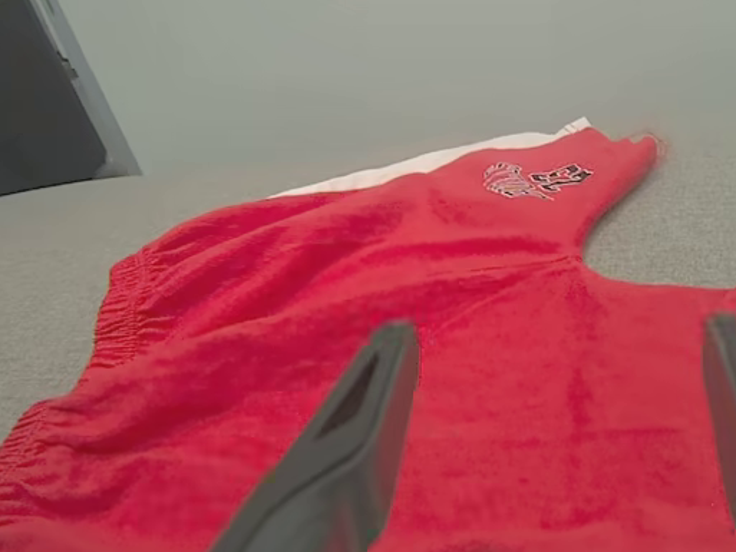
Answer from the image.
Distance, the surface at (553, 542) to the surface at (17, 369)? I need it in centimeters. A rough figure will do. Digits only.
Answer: 29
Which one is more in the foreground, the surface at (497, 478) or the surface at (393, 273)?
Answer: surface at (497, 478)
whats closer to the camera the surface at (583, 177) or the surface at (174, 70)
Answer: surface at (583, 177)
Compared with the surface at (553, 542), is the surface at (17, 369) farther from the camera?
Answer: Yes
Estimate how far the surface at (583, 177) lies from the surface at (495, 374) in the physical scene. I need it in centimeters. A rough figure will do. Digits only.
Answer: 15
